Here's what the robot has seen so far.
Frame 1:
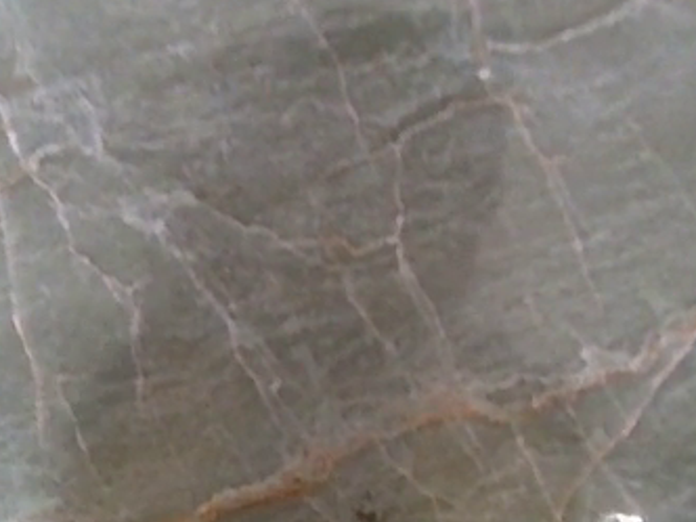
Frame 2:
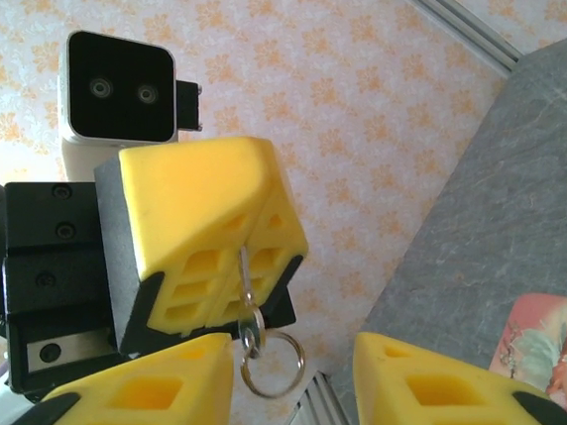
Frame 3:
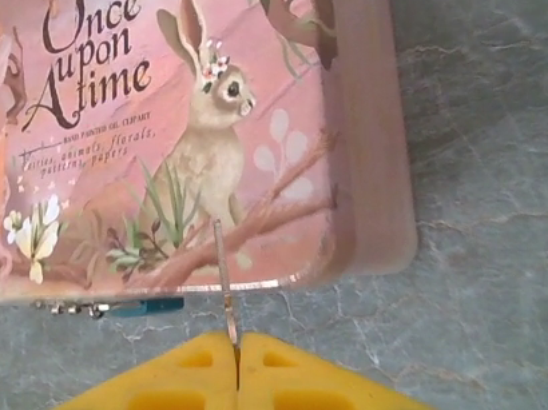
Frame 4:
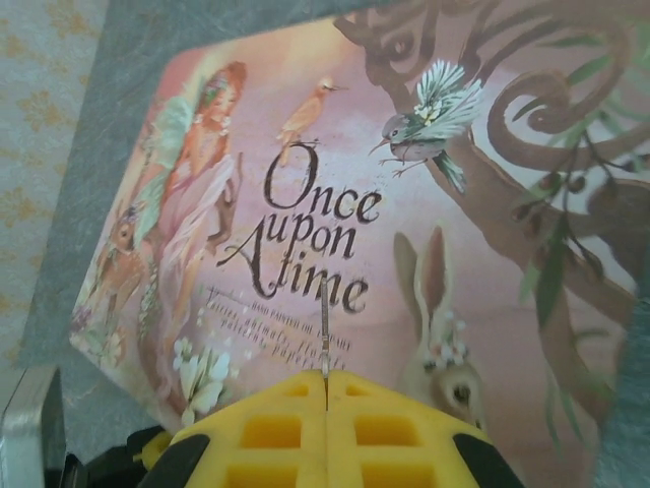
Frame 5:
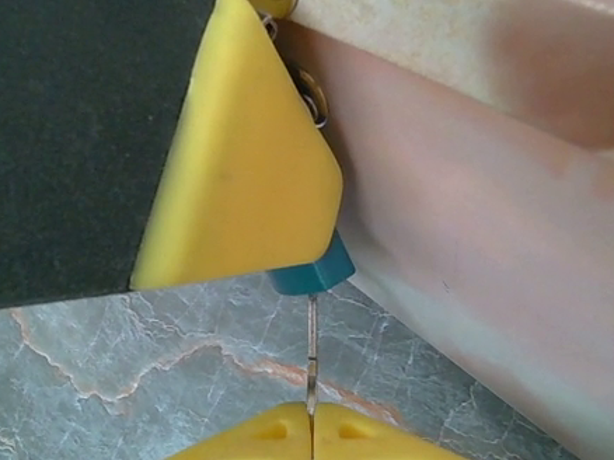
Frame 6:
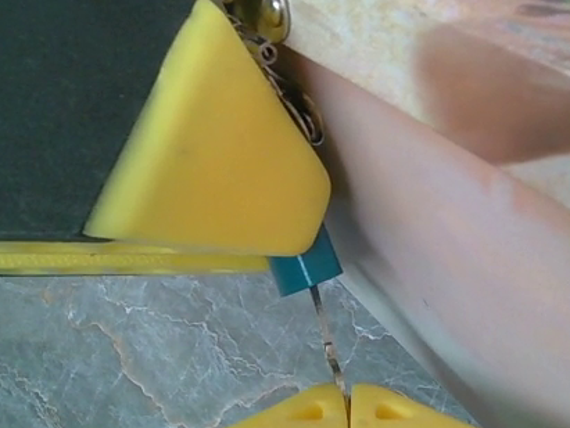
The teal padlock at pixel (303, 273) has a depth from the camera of 10 centimeters.
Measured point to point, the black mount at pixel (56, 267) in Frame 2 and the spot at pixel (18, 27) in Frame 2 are 72 centimeters apart.
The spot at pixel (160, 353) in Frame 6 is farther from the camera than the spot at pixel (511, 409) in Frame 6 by 16 centimeters.
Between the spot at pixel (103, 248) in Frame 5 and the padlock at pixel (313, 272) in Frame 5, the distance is 4 centimeters.
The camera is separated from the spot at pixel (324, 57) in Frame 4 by 16 centimeters.
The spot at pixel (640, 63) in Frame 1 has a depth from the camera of 8 centimeters.
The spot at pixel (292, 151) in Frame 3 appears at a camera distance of 14 centimeters.
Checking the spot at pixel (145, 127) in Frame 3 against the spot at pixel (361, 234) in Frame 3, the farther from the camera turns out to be the spot at pixel (145, 127) in Frame 3.
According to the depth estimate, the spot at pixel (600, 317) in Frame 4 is 9 centimeters from the camera.
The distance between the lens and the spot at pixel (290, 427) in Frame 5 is 8 centimeters.
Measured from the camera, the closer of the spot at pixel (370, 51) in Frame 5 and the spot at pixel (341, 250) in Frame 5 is the spot at pixel (370, 51) in Frame 5.
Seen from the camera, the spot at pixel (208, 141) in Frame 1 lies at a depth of 8 centimeters.
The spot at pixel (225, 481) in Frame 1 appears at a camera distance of 9 centimeters.
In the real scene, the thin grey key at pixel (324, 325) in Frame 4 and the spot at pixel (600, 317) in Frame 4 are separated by 7 centimeters, point to point.
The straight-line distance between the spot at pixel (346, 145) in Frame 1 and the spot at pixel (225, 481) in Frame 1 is 4 centimeters.
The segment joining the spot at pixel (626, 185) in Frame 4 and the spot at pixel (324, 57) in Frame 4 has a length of 11 centimeters.
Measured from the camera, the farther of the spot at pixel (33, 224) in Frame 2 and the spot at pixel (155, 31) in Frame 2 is the spot at pixel (155, 31) in Frame 2.
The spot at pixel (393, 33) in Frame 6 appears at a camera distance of 6 centimeters.
